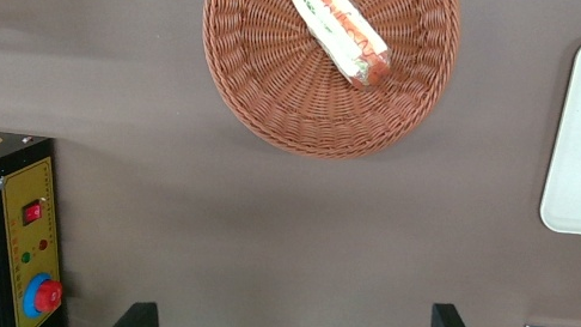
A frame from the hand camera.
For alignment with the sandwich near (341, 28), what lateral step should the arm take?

right: 2.3 centimetres

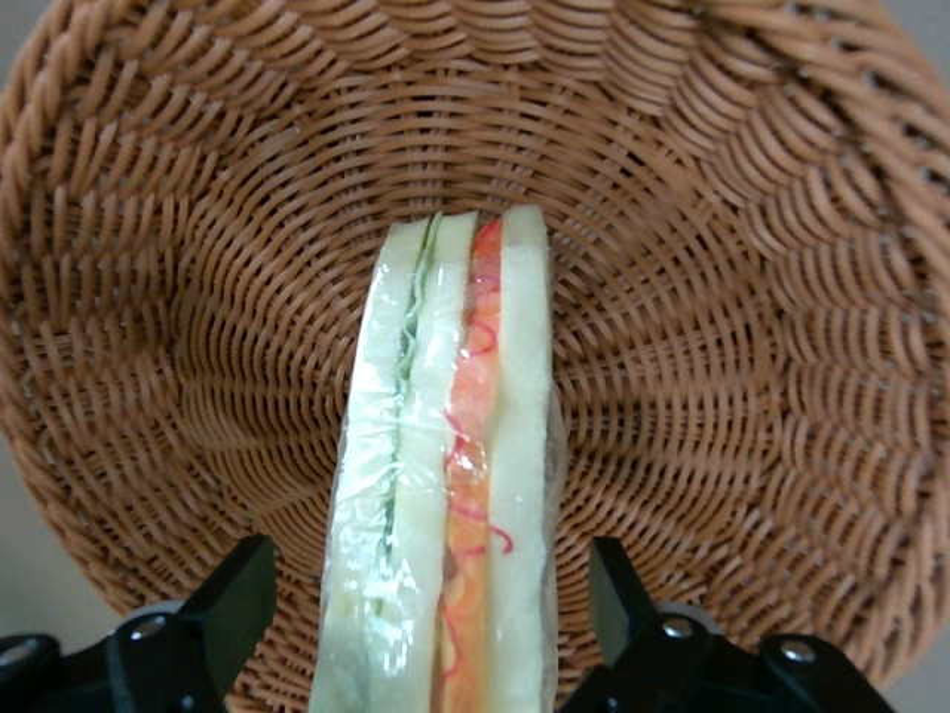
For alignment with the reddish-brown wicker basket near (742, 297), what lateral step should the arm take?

right: 9.4 centimetres

